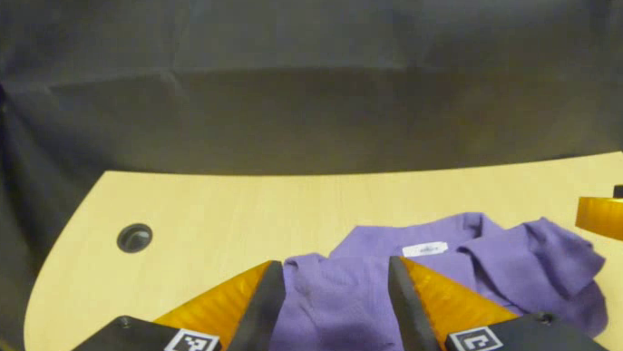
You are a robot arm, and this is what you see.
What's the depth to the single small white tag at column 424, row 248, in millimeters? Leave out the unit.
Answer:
310
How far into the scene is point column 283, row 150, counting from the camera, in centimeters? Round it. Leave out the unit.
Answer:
44
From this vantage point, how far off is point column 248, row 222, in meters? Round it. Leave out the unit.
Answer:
0.39
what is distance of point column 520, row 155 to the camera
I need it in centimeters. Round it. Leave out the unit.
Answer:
41
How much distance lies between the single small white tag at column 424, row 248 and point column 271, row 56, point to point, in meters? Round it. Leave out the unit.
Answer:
0.33
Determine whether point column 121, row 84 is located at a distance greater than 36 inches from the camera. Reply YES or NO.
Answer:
NO.
